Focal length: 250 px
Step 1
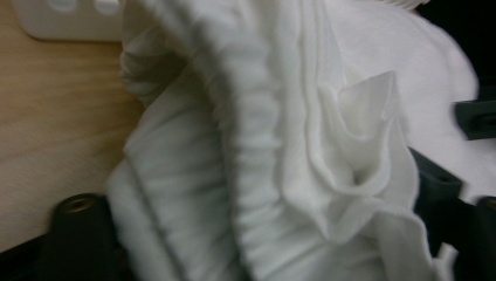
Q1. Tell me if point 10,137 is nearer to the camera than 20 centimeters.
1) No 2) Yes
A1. 2

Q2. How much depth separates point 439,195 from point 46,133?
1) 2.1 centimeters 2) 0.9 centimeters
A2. 1

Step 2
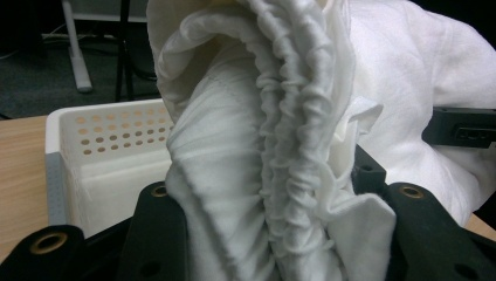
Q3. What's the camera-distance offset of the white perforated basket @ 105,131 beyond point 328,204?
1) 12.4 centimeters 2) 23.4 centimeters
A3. 2

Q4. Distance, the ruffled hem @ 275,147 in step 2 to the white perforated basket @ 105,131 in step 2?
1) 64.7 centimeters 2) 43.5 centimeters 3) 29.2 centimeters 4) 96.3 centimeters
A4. 3

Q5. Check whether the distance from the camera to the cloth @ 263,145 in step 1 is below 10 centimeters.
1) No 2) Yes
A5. 2

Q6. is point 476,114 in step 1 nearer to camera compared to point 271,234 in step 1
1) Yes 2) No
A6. 2

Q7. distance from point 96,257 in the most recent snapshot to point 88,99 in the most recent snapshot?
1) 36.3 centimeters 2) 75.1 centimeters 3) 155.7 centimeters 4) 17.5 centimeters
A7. 3

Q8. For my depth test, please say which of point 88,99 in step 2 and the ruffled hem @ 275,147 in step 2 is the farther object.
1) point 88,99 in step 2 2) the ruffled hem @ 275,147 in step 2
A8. 1

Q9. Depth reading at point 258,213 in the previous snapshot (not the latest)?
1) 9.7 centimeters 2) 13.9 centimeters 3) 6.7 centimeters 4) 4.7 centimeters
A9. 3

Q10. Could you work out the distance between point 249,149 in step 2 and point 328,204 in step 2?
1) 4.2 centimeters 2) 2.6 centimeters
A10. 2

